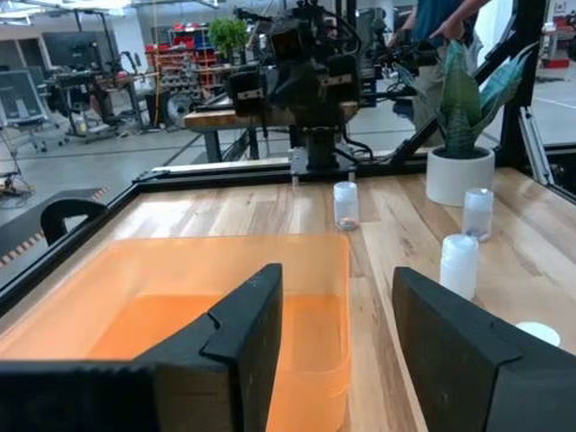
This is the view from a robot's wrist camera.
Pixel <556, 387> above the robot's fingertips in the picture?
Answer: No.
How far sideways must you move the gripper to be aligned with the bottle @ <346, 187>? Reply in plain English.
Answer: The sideways correction needed to align the end effector with the bottle @ <346, 187> is 4 cm to the right.
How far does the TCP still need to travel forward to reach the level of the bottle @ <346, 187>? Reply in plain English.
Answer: The approach depth from the fingertips to the bottle @ <346, 187> is about 43 cm.
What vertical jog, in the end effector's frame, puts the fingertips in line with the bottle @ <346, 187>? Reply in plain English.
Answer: The up/down offset of the bottle @ <346, 187> from the tool axis, in the gripper's frame, is 9 cm down.
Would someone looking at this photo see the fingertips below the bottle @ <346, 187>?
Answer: Yes.
